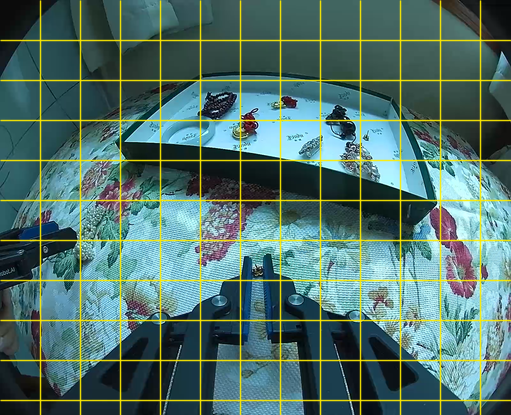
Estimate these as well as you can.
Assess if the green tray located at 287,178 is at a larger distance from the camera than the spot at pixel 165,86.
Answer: no
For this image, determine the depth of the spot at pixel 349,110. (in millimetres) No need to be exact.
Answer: ~238 mm
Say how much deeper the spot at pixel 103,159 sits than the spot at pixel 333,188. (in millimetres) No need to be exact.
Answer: ~86 mm
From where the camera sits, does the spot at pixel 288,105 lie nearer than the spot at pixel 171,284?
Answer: no
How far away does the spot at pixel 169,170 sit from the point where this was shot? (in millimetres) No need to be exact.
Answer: ~188 mm
